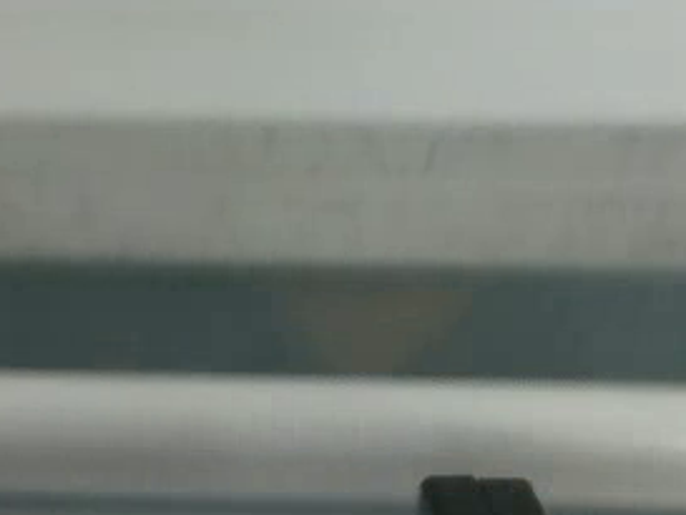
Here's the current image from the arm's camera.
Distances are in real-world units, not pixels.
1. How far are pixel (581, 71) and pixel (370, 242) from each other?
approximately 5.0 cm
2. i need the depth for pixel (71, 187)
approximately 27.6 cm
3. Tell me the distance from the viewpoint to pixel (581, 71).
approximately 27.0 cm
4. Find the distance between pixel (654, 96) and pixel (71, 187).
approximately 10.4 cm
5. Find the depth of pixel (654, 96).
approximately 26.8 cm
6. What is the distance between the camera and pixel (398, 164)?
approximately 27.2 cm
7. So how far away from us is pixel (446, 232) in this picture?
approximately 28.7 cm
